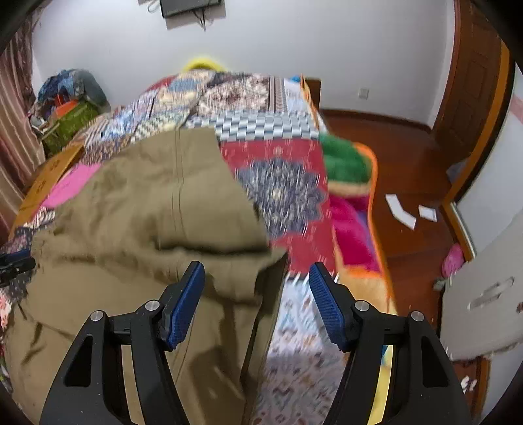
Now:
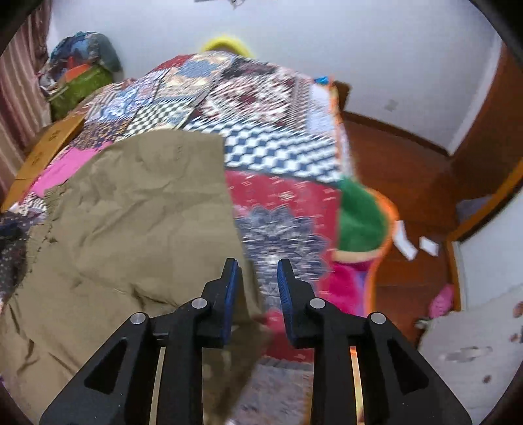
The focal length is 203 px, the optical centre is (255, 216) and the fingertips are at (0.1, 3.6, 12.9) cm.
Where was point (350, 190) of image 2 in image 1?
[329, 141]
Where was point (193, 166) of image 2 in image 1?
[193, 148]
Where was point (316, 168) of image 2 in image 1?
[299, 131]
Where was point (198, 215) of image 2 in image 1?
[203, 179]
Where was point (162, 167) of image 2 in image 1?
[165, 156]
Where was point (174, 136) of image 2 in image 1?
[174, 134]
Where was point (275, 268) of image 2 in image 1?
[278, 203]
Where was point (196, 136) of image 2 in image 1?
[194, 129]
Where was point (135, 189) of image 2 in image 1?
[142, 177]
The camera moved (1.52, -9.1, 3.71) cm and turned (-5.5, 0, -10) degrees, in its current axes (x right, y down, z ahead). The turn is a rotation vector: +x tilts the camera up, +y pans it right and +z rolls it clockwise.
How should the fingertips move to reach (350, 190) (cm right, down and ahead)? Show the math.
In image 1: (329, 141)
Lens distortion: too large to triangulate
Estimated depth: about 24.4 cm
Right of the camera: about 12.4 cm
Down from the camera: about -3.4 cm
From the fingertips = (right, down, depth) - fingertips = (12.4, -3.4, 24.4) - (0.1, 3.6, 12.9) = (12.3, -7.0, 11.5) cm
If I closed now, would that point be between the fingertips? no
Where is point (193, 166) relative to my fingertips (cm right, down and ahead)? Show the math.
In image 1: (193, 148)
Lens distortion: too large to triangulate
Estimated depth: about 24.1 cm
Right of the camera: about -7.8 cm
Down from the camera: about -6.3 cm
From the fingertips = (right, down, depth) - fingertips = (-7.8, -6.3, 24.1) - (0.1, 3.6, 12.9) = (-7.9, -9.9, 11.2) cm
If I closed now, would that point be between the fingertips? no
